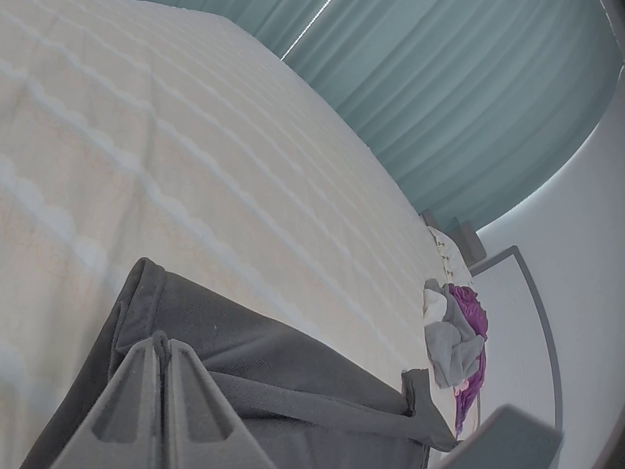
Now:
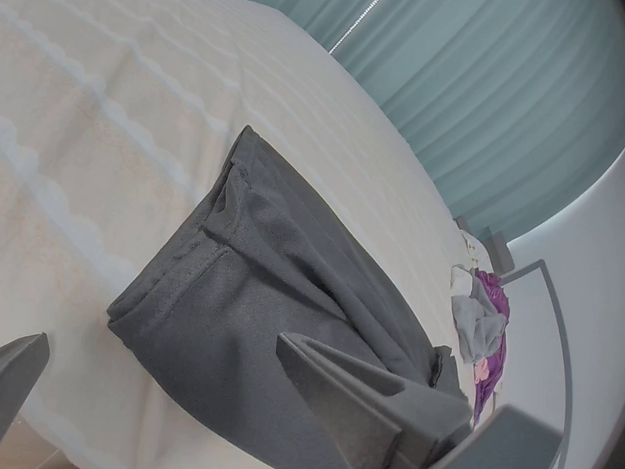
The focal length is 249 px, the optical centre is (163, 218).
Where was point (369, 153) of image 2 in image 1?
[327, 186]
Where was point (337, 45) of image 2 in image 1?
[287, 47]
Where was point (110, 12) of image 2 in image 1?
out of view
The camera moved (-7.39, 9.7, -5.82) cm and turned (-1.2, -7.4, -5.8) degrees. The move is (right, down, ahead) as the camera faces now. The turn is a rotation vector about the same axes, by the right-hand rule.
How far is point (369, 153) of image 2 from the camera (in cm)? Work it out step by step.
Same point in image 1: (327, 186)
Lens distortion: too large to triangulate
Depth ≈ 40.1 cm
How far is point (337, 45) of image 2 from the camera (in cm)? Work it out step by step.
Same point in image 1: (287, 47)
Lens distortion: too large to triangulate
Depth ≈ 103.8 cm
